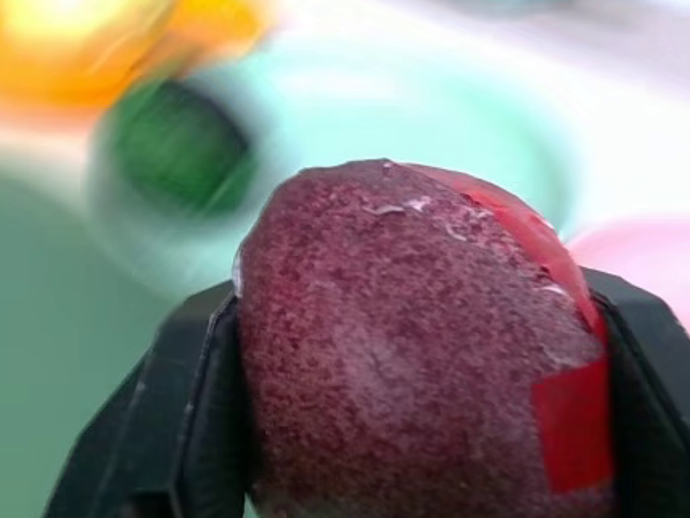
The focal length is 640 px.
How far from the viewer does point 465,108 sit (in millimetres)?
305

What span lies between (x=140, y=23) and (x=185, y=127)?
0.117 metres

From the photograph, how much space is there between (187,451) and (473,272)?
3.5 cm

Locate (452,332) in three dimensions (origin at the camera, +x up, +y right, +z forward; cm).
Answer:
(-0.8, 1.1, 6.7)

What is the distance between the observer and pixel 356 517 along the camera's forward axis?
66 mm

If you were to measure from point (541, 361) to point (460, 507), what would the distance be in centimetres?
1.7

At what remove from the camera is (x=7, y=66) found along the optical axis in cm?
33.0

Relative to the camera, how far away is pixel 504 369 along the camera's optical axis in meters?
0.066

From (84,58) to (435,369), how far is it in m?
0.292

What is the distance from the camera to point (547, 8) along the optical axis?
1.590 ft

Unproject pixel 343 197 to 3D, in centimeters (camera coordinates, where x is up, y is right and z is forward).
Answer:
(0.7, 0.0, 7.7)

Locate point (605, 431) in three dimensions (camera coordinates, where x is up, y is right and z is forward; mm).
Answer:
(-18, 28, 68)

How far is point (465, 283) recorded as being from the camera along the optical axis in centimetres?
6.9

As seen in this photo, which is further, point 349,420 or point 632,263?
point 632,263

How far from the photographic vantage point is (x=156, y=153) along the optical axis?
22.1 cm

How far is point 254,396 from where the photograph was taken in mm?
73

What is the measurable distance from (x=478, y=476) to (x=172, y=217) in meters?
0.187

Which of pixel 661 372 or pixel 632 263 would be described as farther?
pixel 632 263

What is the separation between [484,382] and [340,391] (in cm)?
1.5

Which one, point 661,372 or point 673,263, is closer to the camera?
point 661,372

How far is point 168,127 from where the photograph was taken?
0.725ft
